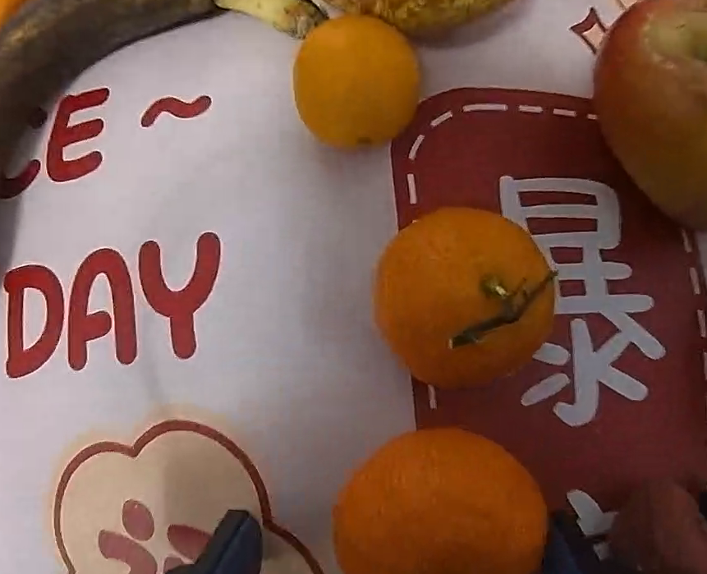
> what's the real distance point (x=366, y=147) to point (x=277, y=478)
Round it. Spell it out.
Four inches.
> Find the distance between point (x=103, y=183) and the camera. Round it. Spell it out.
Five inches.
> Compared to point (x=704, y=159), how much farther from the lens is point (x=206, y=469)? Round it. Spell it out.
One inch.
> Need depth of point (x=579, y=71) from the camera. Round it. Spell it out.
Six inches.
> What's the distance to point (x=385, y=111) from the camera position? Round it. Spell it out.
Five inches.
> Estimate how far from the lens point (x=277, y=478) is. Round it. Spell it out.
Five inches.
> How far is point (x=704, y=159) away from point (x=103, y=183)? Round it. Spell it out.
Six inches.
